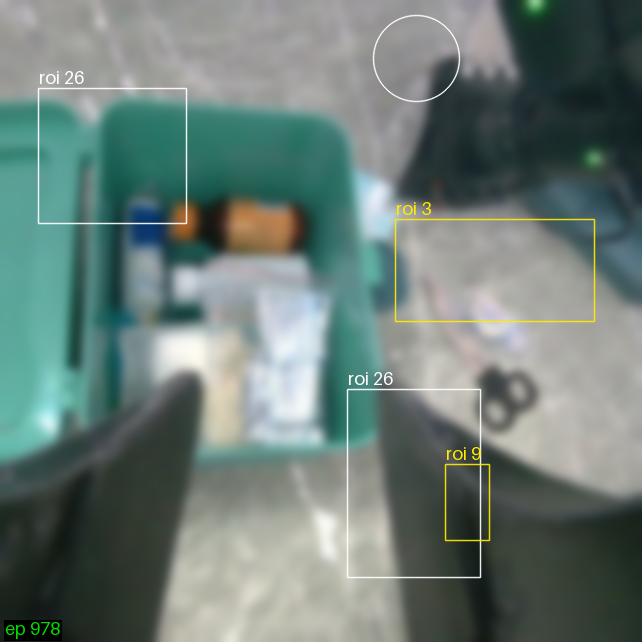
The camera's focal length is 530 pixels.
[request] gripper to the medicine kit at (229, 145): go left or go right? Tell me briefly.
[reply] Left for the medicine kit at (229, 145).
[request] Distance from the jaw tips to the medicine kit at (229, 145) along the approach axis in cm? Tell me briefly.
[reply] That'd be 24.4 cm.
